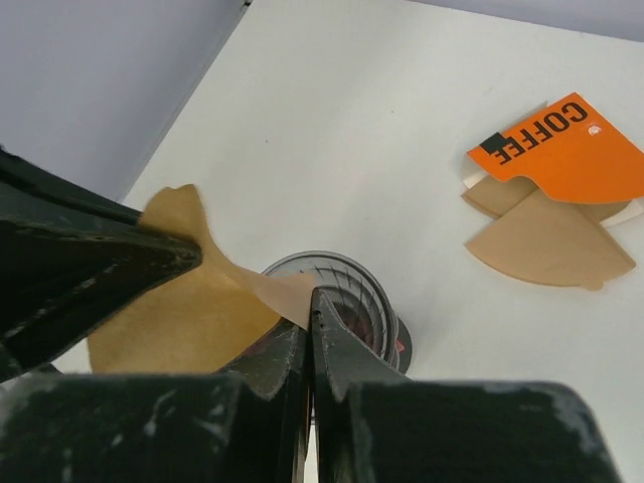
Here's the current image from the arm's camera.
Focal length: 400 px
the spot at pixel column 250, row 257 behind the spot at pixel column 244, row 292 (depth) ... 32.9 centimeters
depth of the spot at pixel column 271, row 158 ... 54.9 centimeters
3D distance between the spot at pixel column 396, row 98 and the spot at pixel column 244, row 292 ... 42.0 centimeters
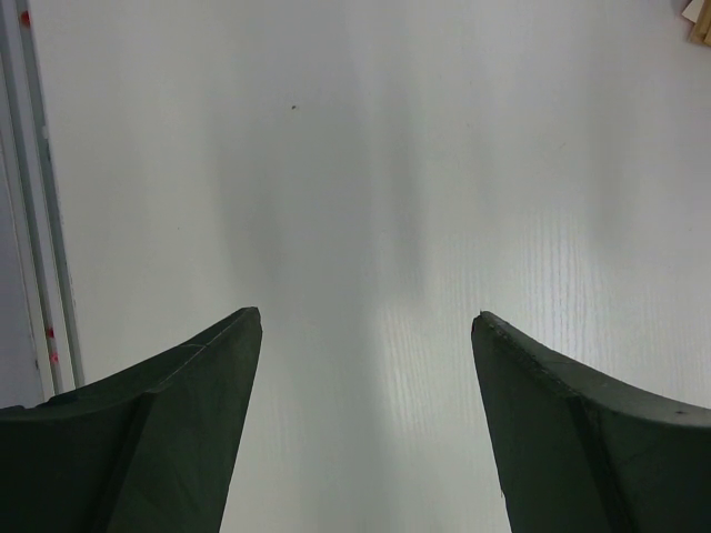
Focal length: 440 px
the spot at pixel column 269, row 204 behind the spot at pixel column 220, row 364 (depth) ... 20.2 centimeters
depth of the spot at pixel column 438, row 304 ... 31.8 centimeters
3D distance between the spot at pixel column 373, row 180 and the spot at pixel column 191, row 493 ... 24.9 centimeters
